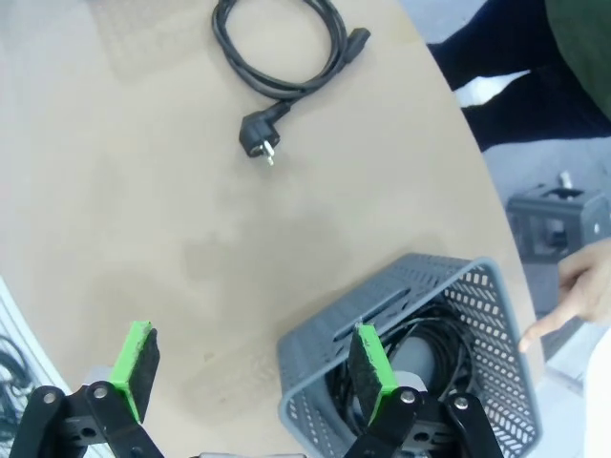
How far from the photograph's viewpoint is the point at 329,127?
360 mm

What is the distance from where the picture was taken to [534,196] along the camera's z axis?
1295 millimetres

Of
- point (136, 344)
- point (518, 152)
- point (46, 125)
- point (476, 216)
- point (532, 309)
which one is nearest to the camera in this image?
point (136, 344)

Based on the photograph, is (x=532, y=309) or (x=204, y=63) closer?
(x=204, y=63)

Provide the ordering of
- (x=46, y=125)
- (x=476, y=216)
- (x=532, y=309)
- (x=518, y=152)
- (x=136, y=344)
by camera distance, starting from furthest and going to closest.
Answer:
1. (x=518, y=152)
2. (x=532, y=309)
3. (x=476, y=216)
4. (x=46, y=125)
5. (x=136, y=344)

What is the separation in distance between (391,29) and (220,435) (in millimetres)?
539

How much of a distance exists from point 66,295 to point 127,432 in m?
0.34

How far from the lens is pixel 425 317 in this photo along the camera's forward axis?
36.8 cm

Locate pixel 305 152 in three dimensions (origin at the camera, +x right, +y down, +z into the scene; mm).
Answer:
(-1, -90, 358)

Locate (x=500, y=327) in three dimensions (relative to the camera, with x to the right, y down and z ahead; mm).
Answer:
(197, 91, 305)

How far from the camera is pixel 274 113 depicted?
33.2cm

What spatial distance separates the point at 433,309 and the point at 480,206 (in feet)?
0.48

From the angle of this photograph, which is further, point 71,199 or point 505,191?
point 505,191

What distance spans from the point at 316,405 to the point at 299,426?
12.2 cm

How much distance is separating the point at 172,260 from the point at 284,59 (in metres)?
0.24

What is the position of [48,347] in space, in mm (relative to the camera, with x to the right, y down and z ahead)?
(-310, 132, 323)

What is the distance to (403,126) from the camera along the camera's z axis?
1.231ft

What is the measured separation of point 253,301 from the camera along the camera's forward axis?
36.3 cm

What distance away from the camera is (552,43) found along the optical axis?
42.8 centimetres

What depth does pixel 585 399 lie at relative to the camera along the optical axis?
1.732 feet

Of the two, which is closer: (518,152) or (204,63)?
(204,63)

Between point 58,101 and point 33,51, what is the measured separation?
0.09 meters

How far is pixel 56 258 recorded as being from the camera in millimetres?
318
